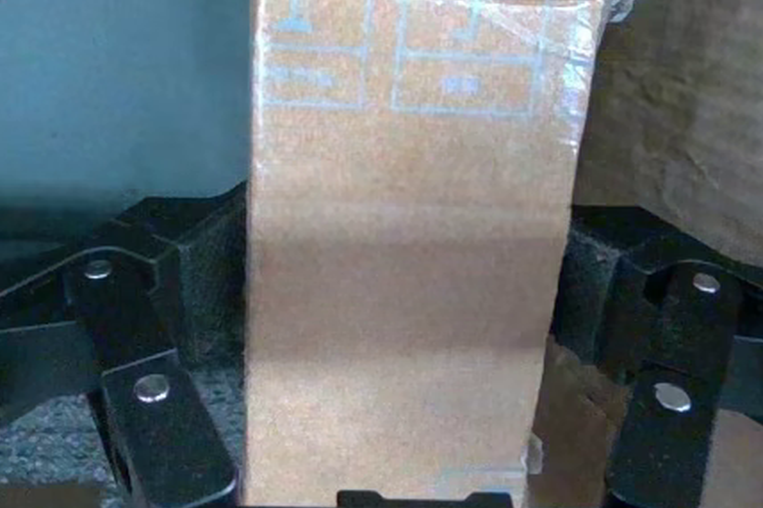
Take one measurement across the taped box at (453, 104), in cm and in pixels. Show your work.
Actual size ≈ 5.2 cm
Opposite edges: (254, 102), (586, 106)
Size in pixels = √((586 − 254)² + (106 − 102)²) = 332 px
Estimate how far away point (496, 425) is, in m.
0.134
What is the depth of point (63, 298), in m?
0.109
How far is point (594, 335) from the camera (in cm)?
12.7
